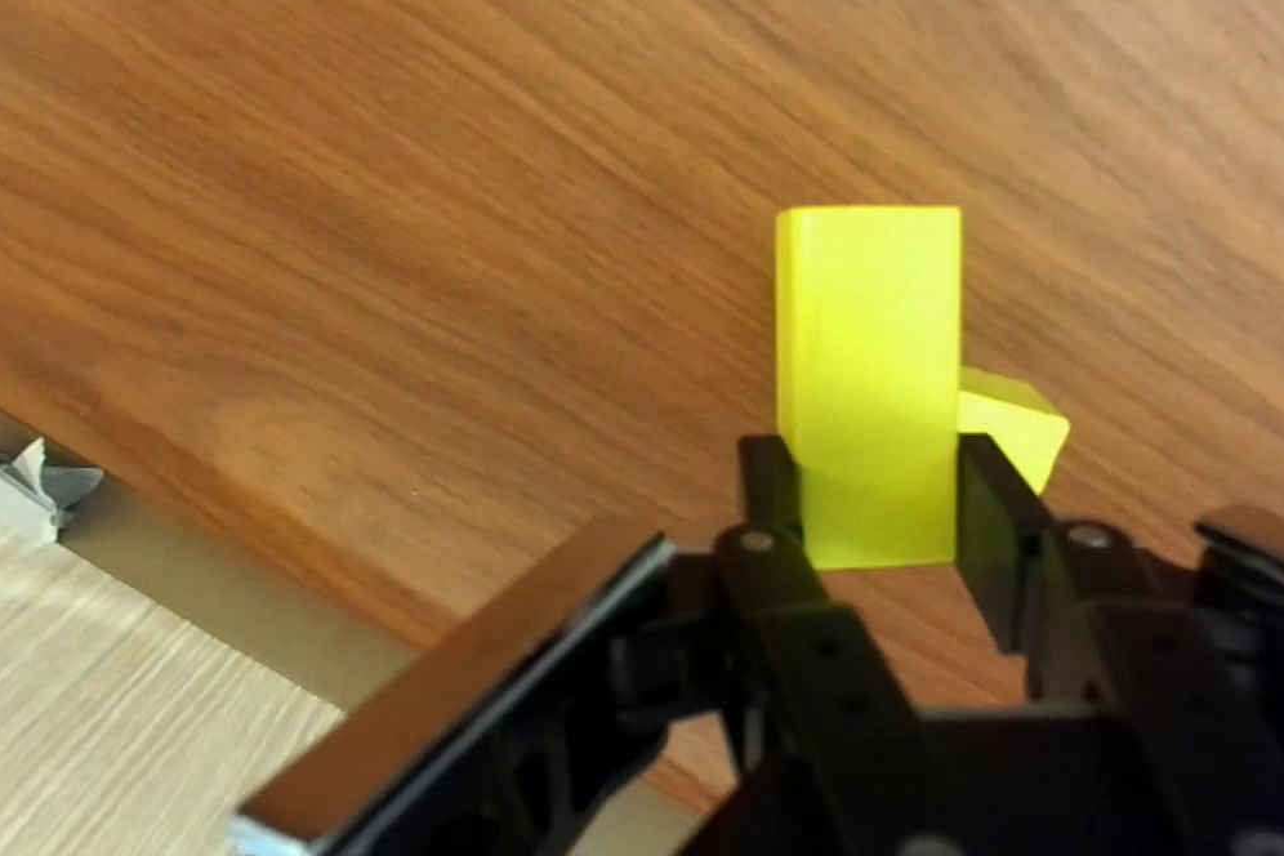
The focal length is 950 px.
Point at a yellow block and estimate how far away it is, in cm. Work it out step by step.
Position in the image: (865, 258)
Edges: (868, 208), (868, 566)
Apparent size = 566 - 208 = 358 px
Real size ≈ 5.9 cm
Distance = focal length * real size / apparent size = 950 * 5.9 / 358 = 15.7 cm
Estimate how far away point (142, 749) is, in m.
0.26
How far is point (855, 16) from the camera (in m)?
0.22
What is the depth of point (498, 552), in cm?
26.6
